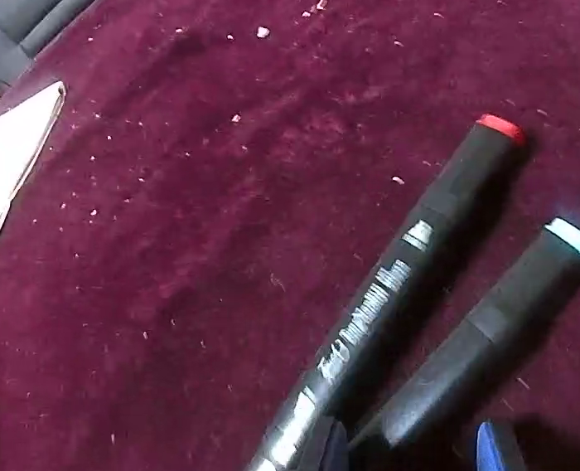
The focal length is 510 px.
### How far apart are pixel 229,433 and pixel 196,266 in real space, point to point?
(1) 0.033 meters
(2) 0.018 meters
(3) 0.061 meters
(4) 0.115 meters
(3) 0.061 meters

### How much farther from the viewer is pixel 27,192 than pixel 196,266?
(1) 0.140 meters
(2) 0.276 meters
(1) 0.140 meters

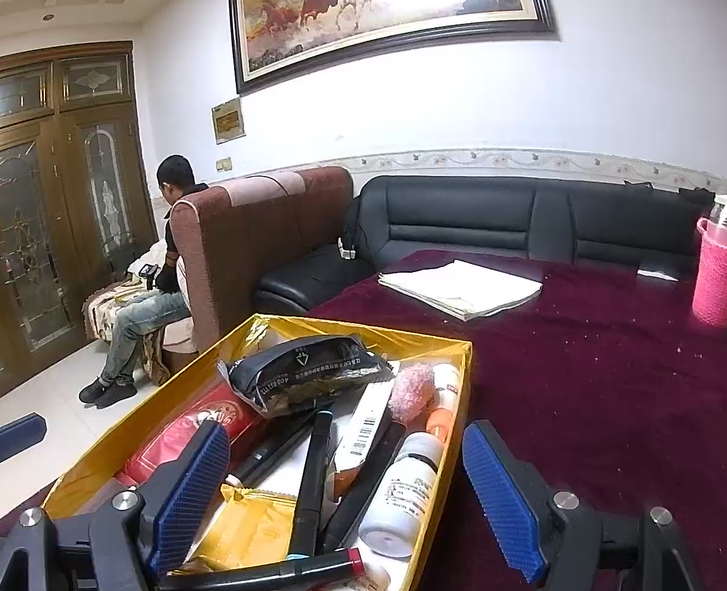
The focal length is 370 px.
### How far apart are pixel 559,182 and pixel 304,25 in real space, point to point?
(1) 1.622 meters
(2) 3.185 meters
(1) 1.622 meters

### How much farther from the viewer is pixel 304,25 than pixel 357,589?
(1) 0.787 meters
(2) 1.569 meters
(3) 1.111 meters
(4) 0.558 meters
(2) 1.569 meters

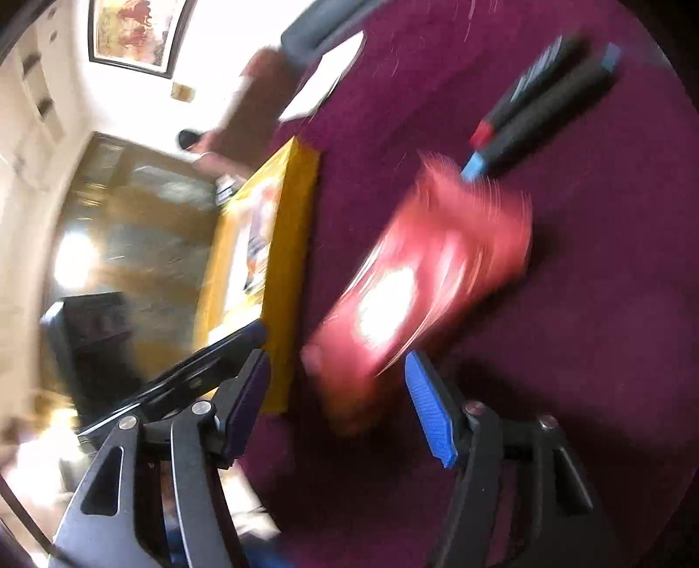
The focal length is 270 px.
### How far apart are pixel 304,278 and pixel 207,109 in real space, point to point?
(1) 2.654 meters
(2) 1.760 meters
(1) 2.654 meters

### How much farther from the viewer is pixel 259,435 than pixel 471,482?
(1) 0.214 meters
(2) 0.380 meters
(1) 0.214 meters

